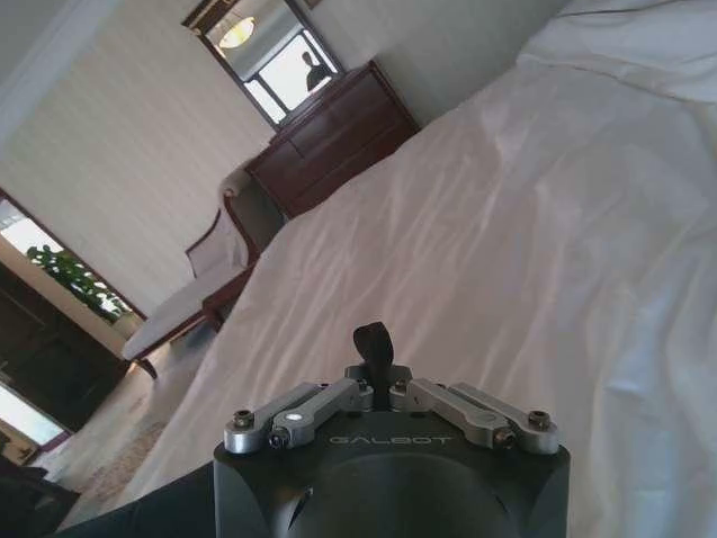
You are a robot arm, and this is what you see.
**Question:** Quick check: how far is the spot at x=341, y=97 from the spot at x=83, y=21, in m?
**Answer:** Somewhere around 2.04 m.

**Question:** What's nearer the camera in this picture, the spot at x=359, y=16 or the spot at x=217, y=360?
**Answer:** The spot at x=217, y=360 is closer to the camera.

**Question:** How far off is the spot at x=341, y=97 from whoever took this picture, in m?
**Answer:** Roughly 2.87 m.

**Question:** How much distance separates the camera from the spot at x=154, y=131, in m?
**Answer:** Somewhere near 3.55 m.

